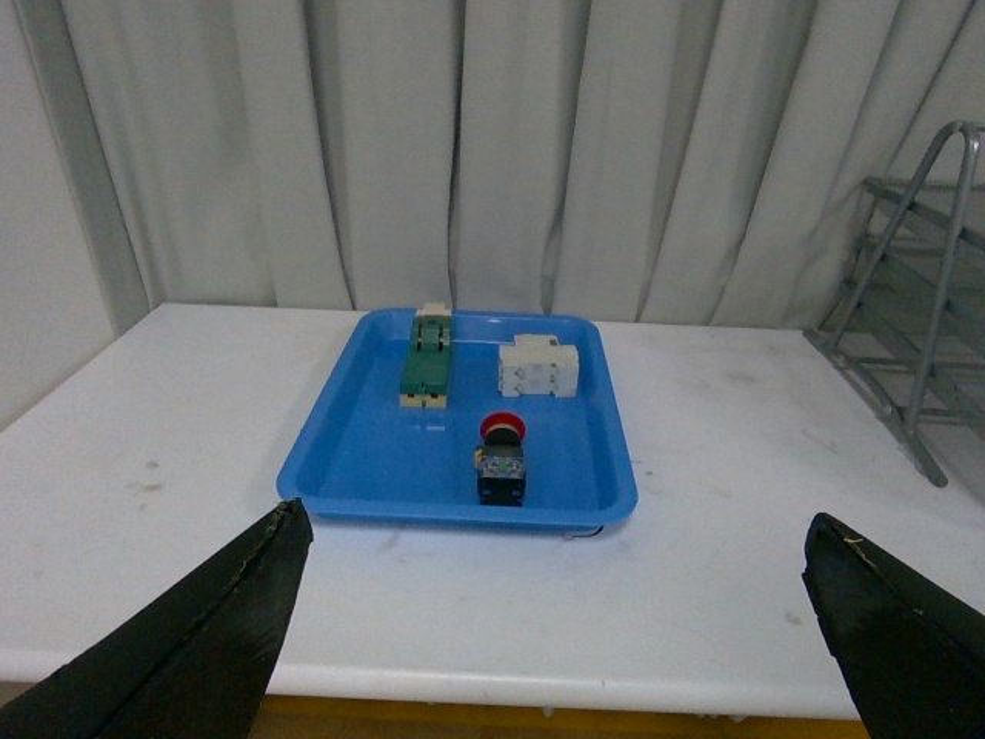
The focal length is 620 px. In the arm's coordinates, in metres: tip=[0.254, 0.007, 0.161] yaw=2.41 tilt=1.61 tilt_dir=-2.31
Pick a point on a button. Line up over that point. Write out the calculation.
Button: pixel (500, 456)
Going straight down, the gripper lands: below the picture
Offset right in the picture ≈ 0.007 m
Offset up in the picture ≈ 0.306 m
Picture right, in the arm's axes = (cos(yaw), sin(yaw)) = (cos(2.41), sin(2.41)) = (-0.744, 0.668)
Picture up, in the arm's axes = (-sin(yaw), cos(yaw)) = (-0.668, -0.744)
Move = offset right · picture right + offset up · picture up = 0.007 · (-0.744, 0.668) + 0.306 · (-0.668, -0.744) = (-0.210, -0.223) m
New position = tip + move = (0.254, 0.007) + (-0.210, -0.223) = (0.044, -0.216) m
Length of the move = √((-0.210)² + (-0.223)²) = 0.306 m
Lined up to begin with (within 0.02 m)? 0.306 ≥ 0.02, so no
